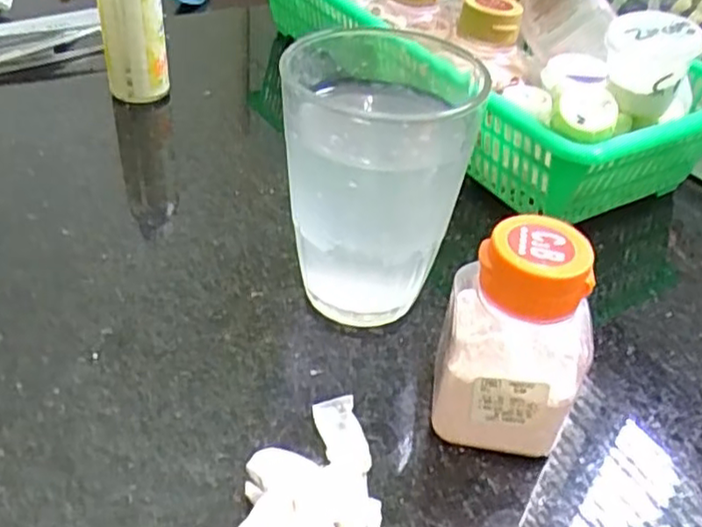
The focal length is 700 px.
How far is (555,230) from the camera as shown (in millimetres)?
200

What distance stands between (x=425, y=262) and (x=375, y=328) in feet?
0.11

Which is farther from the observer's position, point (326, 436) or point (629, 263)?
point (629, 263)

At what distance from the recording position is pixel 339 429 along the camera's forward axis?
230 mm

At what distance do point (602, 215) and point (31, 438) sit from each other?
0.26 metres

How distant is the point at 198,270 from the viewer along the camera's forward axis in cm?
28.2

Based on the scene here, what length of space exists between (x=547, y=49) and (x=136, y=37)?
0.21m

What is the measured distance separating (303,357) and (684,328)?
15.3 centimetres

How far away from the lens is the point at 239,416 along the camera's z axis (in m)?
0.23

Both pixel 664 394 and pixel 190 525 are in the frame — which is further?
pixel 664 394

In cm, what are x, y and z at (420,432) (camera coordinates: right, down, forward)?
(2.3, 5.6, 23.1)

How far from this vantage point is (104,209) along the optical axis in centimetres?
31.2

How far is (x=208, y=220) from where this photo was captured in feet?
1.02

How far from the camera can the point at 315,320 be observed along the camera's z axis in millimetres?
269

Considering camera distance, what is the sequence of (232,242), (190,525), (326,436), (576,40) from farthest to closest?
(576,40)
(232,242)
(326,436)
(190,525)

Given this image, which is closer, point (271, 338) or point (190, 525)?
point (190, 525)

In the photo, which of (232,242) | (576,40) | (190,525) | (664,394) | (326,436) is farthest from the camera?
(576,40)

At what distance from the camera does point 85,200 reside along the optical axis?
31.6 centimetres

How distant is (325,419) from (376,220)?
0.07 metres

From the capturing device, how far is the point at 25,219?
0.989ft

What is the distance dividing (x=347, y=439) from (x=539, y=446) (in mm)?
61

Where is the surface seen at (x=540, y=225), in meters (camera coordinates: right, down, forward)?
(0.055, -0.011, 0.201)

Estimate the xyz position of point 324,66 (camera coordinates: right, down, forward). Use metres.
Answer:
(-0.009, -0.068, 0.242)
